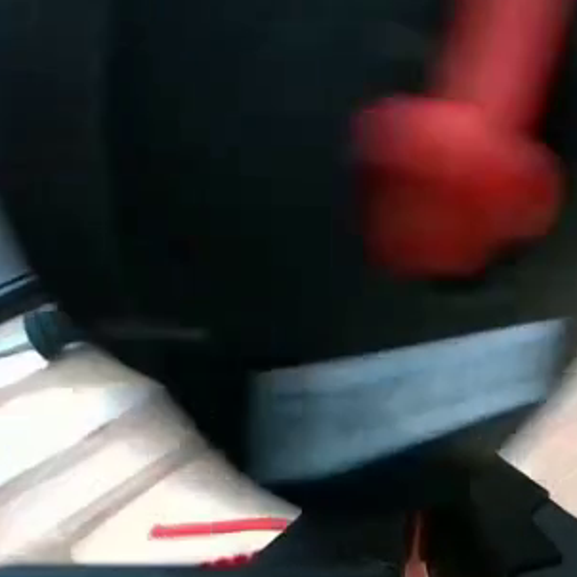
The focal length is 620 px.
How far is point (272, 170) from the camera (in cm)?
4.9
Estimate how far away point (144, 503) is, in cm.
30.6
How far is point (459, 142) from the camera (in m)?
0.050
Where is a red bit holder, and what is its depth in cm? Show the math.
Pixel: (461, 172)
Edges: (360, 125), (530, 136)
Span in pixels = √((530 - 360)² + (136 - 125)²) = 170 px
True span ≈ 1.5 cm
Distance = focal length · true span / span in pixels = 620 · 1.5 / 170 = 5.5 cm
